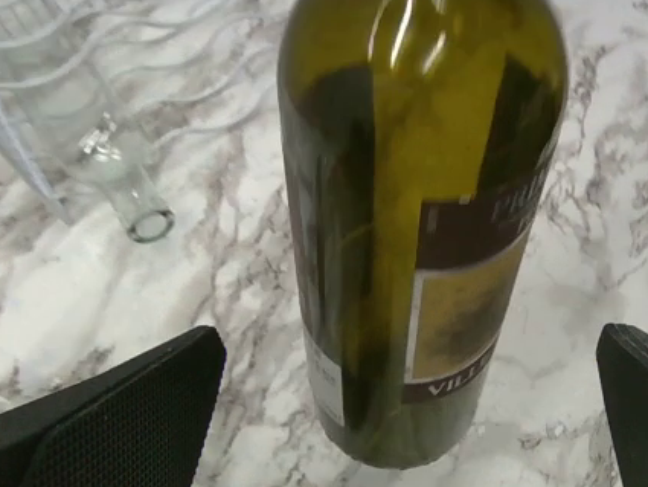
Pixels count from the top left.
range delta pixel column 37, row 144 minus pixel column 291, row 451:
149 mm
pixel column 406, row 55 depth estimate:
141 mm
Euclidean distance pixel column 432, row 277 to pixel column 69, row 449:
103 mm
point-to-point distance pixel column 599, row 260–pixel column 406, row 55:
329 mm
